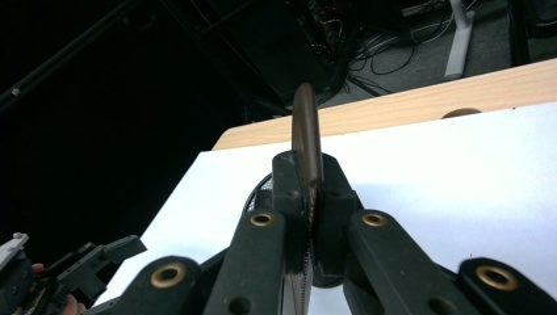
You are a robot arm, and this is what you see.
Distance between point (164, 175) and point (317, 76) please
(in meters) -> about 1.021 m
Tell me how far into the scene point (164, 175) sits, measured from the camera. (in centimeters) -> about 139.6 cm
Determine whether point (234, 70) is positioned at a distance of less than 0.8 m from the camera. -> no
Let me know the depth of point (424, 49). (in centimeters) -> about 153.0 cm
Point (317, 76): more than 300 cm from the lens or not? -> no
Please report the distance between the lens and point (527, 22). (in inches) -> about 27.7 in
